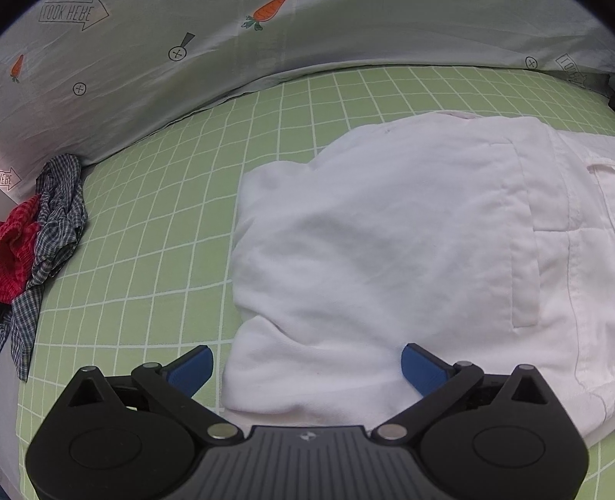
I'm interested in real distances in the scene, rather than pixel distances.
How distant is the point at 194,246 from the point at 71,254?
228 millimetres

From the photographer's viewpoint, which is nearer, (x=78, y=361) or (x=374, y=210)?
(x=374, y=210)

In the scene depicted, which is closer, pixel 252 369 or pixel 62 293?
pixel 252 369

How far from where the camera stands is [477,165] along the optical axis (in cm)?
13.0

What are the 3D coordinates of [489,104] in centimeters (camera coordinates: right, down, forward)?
(22.7, -22.0, 25.5)

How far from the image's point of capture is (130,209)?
0.302 meters

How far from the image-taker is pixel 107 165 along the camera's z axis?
0.394 m

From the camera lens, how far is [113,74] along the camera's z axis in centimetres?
28.3

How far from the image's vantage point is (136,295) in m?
0.236

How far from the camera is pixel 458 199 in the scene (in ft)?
0.428

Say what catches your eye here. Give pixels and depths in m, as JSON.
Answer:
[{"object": "white trousers", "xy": [384, 246], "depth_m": 0.141}]

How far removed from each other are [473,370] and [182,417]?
9.3 cm

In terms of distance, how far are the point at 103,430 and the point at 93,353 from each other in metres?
0.236

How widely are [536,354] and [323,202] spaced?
0.463 ft

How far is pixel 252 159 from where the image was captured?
27.9cm

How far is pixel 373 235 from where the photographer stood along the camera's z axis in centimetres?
14.2

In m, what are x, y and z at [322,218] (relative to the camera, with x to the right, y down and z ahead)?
(0.008, -0.034, 0.154)

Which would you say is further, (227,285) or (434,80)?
(434,80)
